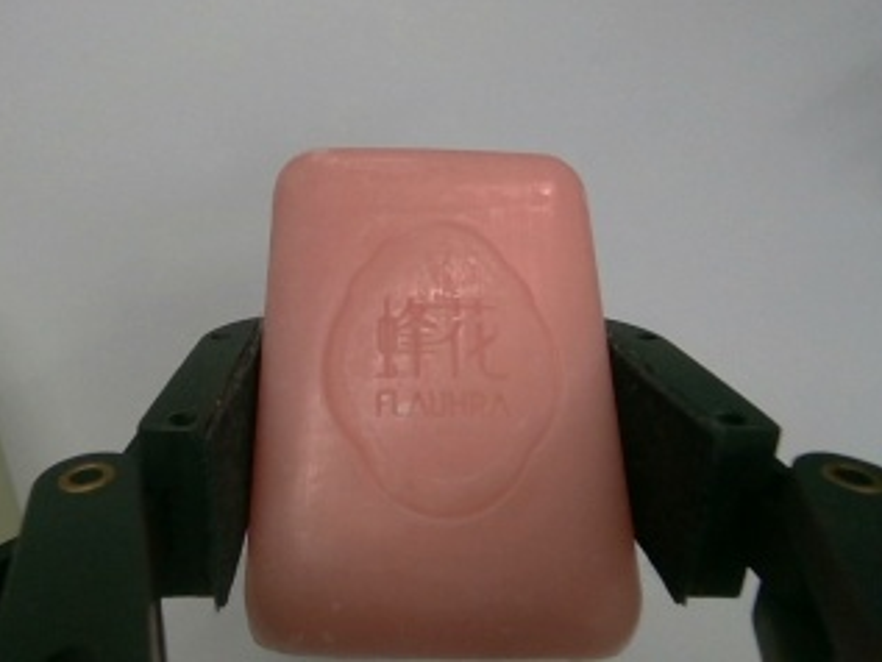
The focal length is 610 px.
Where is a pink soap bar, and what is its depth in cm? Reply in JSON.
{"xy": [441, 538], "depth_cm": 6.9}
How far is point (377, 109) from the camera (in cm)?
25.2
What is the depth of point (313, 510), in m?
0.070
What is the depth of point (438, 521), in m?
0.069
